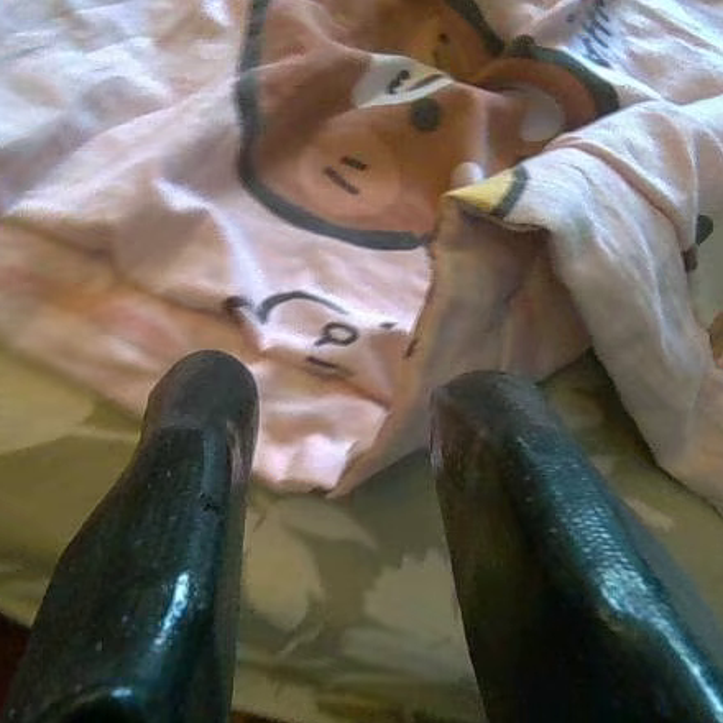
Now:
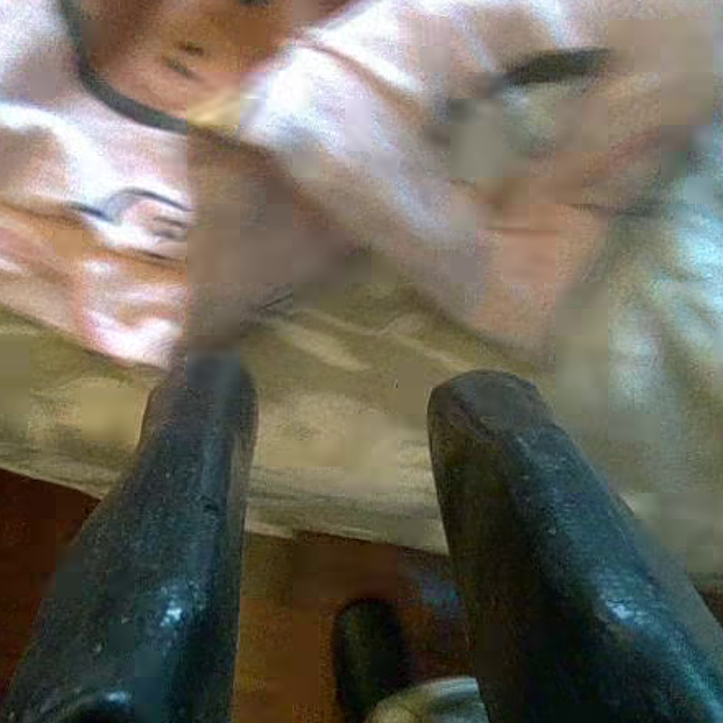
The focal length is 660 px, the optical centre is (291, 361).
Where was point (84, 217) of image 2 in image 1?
[242, 313]
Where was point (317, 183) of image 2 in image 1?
[585, 276]
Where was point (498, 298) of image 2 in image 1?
[714, 441]
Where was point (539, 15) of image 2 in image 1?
out of view
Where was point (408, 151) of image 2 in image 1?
[662, 263]
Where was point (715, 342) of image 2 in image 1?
out of view
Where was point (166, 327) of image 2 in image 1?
[332, 445]
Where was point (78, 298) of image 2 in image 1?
hidden
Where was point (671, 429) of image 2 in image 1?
out of view
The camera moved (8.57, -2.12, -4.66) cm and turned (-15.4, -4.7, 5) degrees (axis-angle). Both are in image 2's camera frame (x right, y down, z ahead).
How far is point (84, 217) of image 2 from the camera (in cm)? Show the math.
Same point in image 1: (242, 313)
Lens distortion: small
Without the rotation = (242, 313) rotated by (15.4, 4.7, -5) degrees = (283, 130)
Parallax in x = 283 − 84 = 199 px
Pixels from centre = 283 − 291 = -8 px
Depth = (focal length × move right − pixels from centre × move ahead) ÷ parallax = (660 × 8.57 − (-8) × (-4.66)) ÷ 199 = (5656.2 − 37.28) ÷ 199 = 5618.92 ÷ 199 = 28.2 cm
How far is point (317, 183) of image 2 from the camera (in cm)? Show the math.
Same point in image 1: (585, 276)
Lens distortion: small
Without the rotation = (585, 276) rotated by (15.4, 4.7, -5) degrees = (663, 44)
Parallax in x = 663 − 317 = 346 px
Pixels from centre = 663 − 291 = 372 px
Depth = (focal length × move right − pixels from centre × move ahead) ÷ parallax = (660 × 8.57 − 372 × (-4.66)) ÷ 346 = (5656.2 − (-1733.52)) ÷ 346 = 7389.72 ÷ 346 = 21.4 cm
